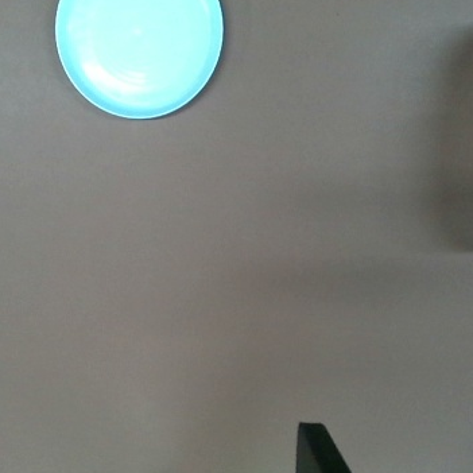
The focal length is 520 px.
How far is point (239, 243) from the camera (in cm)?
64.0
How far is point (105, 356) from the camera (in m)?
0.69
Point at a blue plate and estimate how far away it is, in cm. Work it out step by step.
Pixel: (139, 12)
Opposite edges: (55, 28), (223, 28)
Span in the image = 223 - 55 = 168 px
Actual span ≈ 18.4 cm
Distance = focal length · actual span / span in the image = 520 · 18.4 / 168 = 57.0 cm
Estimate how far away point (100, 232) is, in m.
0.65
